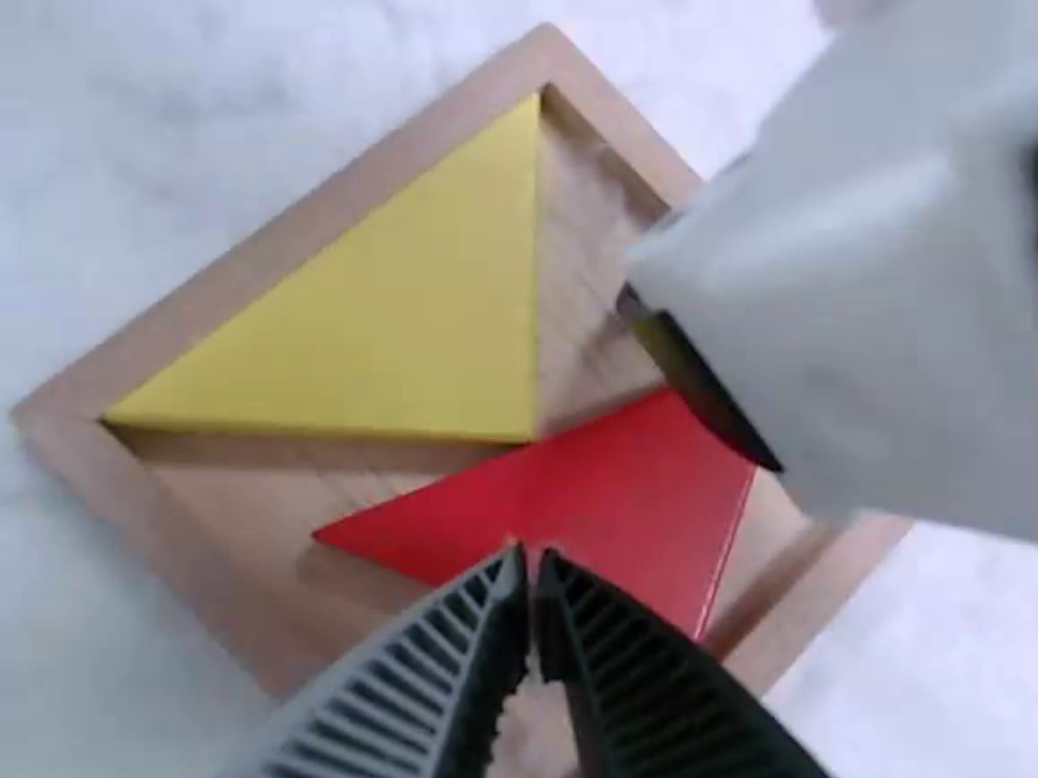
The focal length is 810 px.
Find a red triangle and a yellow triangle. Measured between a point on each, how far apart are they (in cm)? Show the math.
Red triangle: pixel (631, 492), depth ≈ 14.9 cm
Yellow triangle: pixel (400, 332), depth ≈ 14.4 cm
Gap in the image plane ≈ 5.0 cm
Depth gap = 14.9 − 14.4 = 0.5 cm
Distance = √(gap in the image plane² + depth gap²) = √(5.0² + 0.5²) = 5.0 cm
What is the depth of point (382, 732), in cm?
9.3
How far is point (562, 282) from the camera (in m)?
0.155
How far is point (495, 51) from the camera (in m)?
0.156
